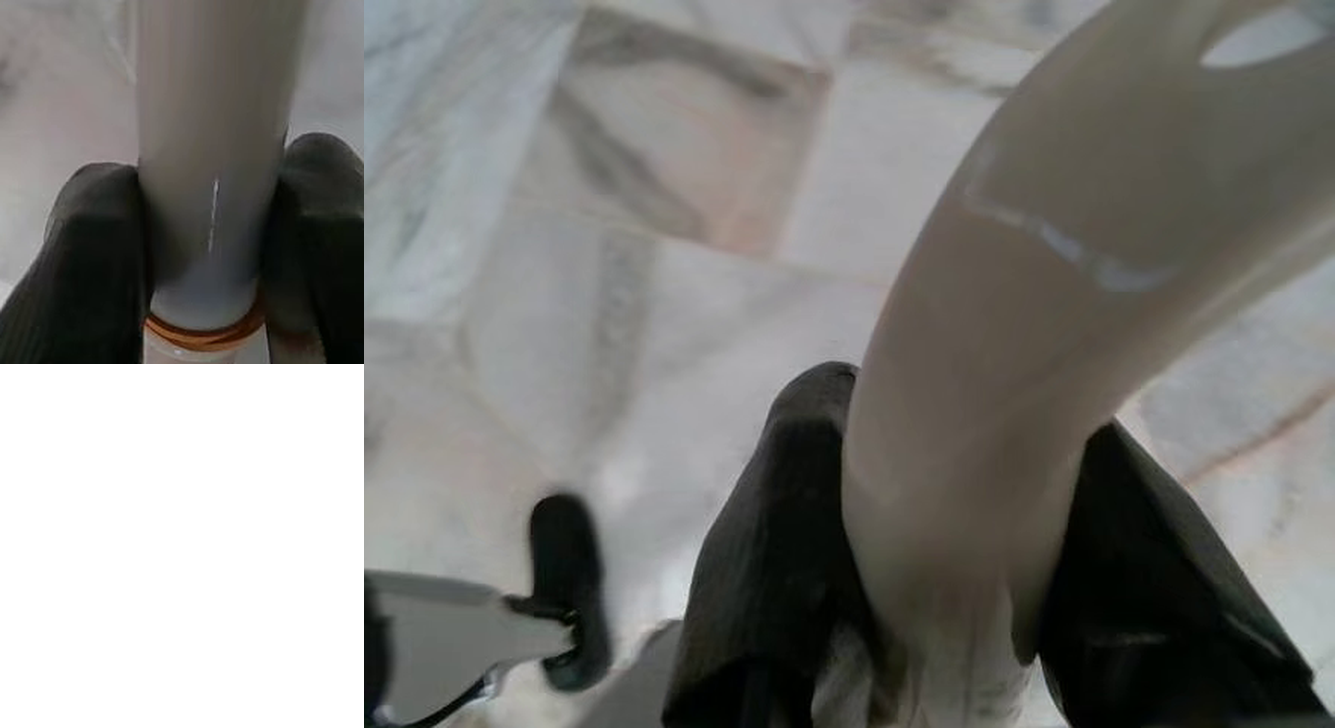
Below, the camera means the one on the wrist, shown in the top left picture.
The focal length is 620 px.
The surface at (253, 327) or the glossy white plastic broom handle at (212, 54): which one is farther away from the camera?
The surface at (253, 327).
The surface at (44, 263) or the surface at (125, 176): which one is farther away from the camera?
The surface at (125, 176).
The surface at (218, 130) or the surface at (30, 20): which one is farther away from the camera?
The surface at (30, 20).
